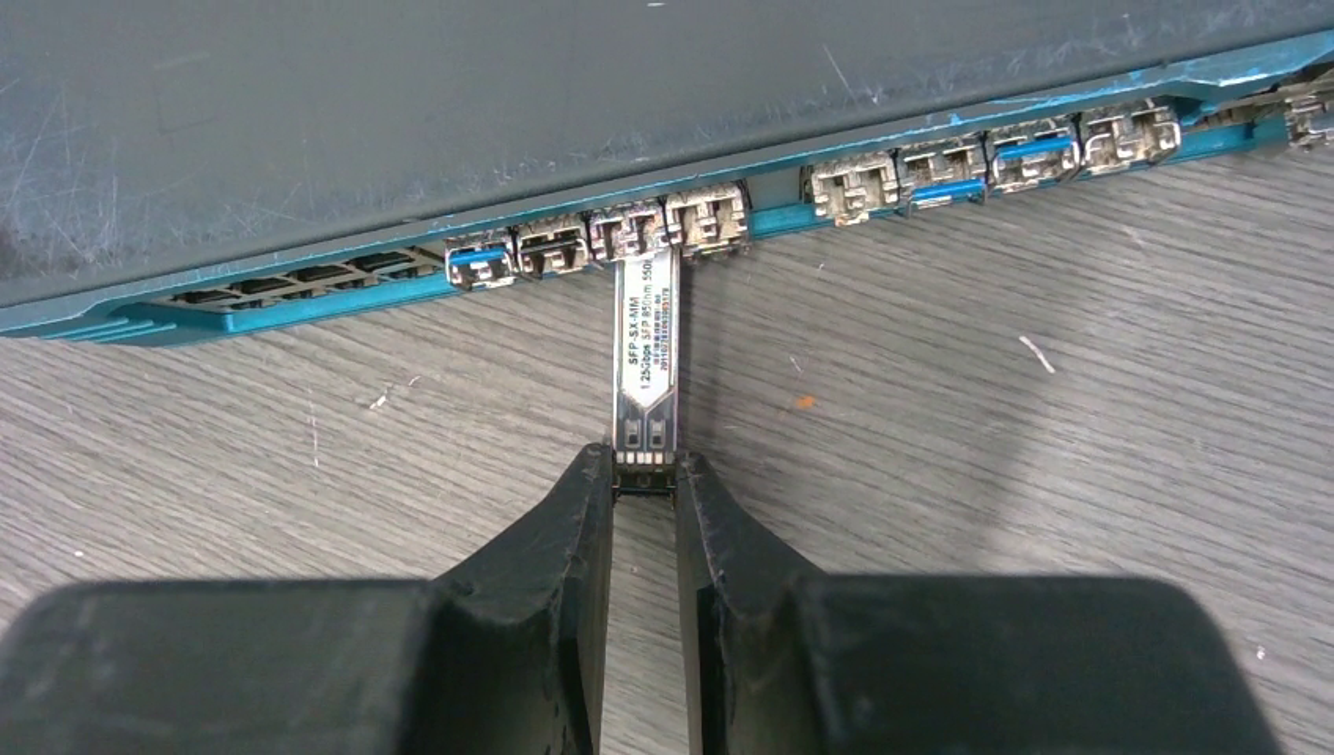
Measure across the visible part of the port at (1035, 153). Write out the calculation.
Real span ≈ 1.3 cm
Opposite edges: (990, 162), (1078, 146)
Apparent span = √((1078 - 990)² + (162 - 146)²) = 89 px
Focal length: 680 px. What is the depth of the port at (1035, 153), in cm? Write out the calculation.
Depth = focal length × real span / apparent span = 680 × 1.3 / 89 = 9.9 cm
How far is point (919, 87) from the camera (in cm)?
10.2
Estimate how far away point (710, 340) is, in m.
0.151
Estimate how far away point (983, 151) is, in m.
0.110
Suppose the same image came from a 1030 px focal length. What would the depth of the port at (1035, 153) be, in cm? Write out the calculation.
Depth = focal length × real span / apparent span = 1030 × 1.3 / 89 = 15.0 cm
